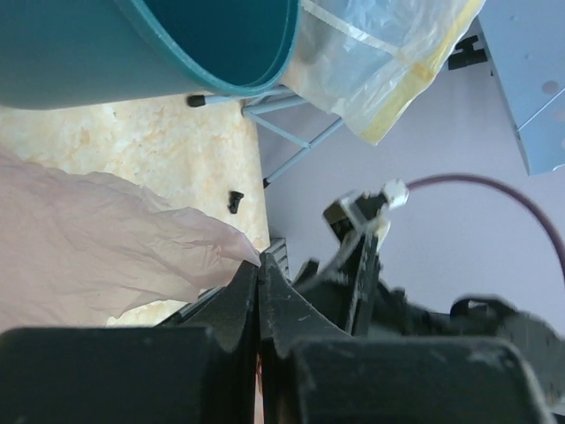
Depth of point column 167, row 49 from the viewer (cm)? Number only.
18.6
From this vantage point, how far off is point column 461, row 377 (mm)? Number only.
32
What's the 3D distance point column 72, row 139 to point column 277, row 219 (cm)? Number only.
56.4
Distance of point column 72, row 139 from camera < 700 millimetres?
Yes
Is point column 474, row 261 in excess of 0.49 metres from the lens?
Yes
